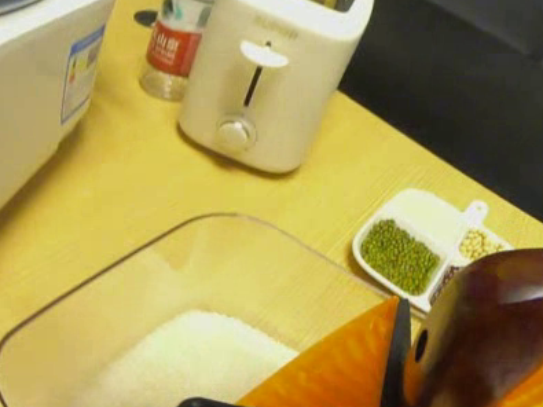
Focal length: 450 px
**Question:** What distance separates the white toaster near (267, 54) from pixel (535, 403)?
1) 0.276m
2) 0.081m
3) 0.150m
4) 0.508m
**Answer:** 1)

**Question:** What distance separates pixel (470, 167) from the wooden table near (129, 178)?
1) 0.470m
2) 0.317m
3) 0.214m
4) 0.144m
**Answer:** 1)

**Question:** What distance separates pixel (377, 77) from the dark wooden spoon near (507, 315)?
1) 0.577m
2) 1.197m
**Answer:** 1)

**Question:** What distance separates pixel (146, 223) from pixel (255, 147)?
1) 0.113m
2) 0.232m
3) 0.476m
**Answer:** 1)

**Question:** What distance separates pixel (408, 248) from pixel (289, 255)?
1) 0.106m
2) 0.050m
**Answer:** 1)

